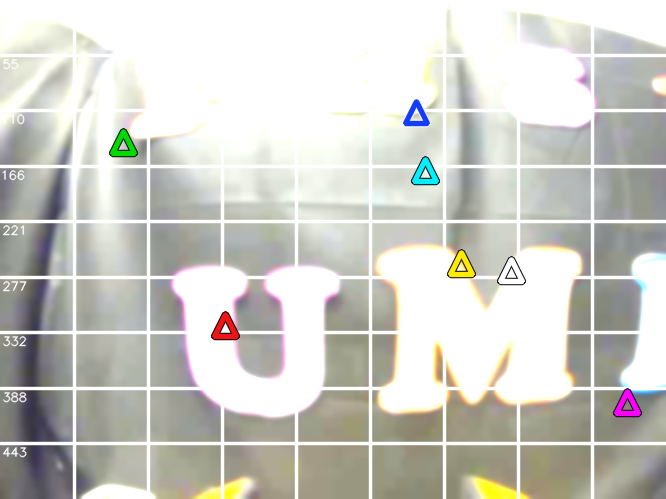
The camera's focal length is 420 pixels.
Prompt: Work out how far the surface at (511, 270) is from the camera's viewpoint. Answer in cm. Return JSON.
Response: {"answer_cm": 66.7}

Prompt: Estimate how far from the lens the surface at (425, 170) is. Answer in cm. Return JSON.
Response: {"answer_cm": 70.9}

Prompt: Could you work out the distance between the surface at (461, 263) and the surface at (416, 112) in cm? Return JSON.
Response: {"answer_cm": 32.7}

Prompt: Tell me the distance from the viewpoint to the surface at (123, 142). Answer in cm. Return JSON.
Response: {"answer_cm": 79.3}

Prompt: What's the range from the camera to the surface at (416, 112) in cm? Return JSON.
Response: {"answer_cm": 72.9}

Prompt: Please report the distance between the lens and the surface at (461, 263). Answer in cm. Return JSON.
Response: {"answer_cm": 68.1}

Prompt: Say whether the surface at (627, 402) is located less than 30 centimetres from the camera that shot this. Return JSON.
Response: {"answer": false}

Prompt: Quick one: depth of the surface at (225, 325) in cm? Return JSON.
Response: {"answer_cm": 71.0}

